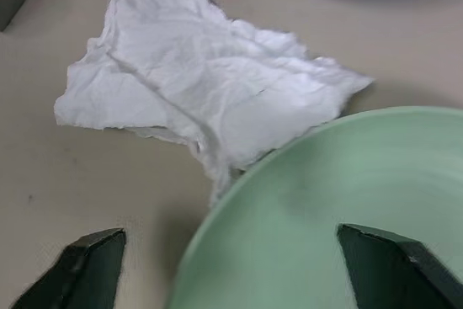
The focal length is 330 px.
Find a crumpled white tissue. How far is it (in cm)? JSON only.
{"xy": [205, 80], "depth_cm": 13.7}
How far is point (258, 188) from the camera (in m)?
0.124
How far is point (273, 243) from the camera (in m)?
0.128
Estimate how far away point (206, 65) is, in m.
0.139
